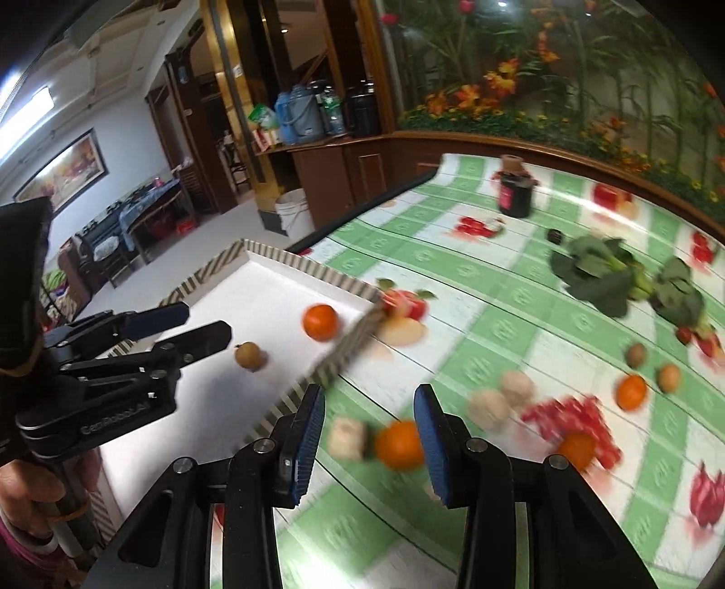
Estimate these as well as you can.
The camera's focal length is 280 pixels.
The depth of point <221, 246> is eight feet.
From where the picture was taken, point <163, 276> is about seven feet away.
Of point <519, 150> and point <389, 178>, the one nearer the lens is point <519, 150>.
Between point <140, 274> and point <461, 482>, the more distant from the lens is point <140, 274>.
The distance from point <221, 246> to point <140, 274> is four feet.
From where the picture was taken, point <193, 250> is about eight feet away.
